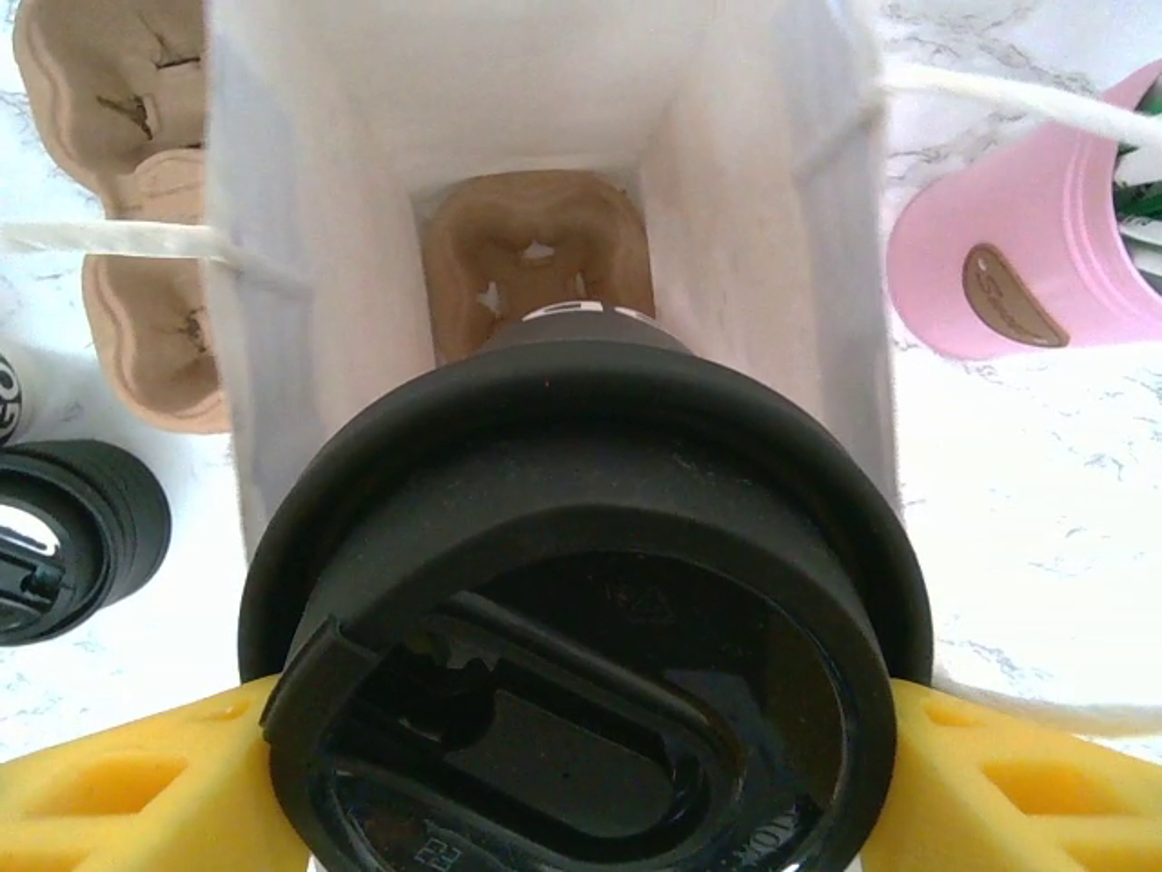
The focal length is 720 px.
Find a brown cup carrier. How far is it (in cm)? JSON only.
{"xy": [111, 68], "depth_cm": 33.8}
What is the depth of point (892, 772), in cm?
7.8
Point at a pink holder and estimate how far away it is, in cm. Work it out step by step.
Location: (1006, 255)
Endpoints: (1009, 147), (1031, 349)
Apparent size = √((1031 − 1009)² + (349 − 147)²) = 203 px
Actual size ≈ 8.9 cm
Depth = focal length × actual size / apparent size = 720 × 8.9 / 203 = 31.6 cm
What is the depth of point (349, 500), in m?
0.083
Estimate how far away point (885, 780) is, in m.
0.078
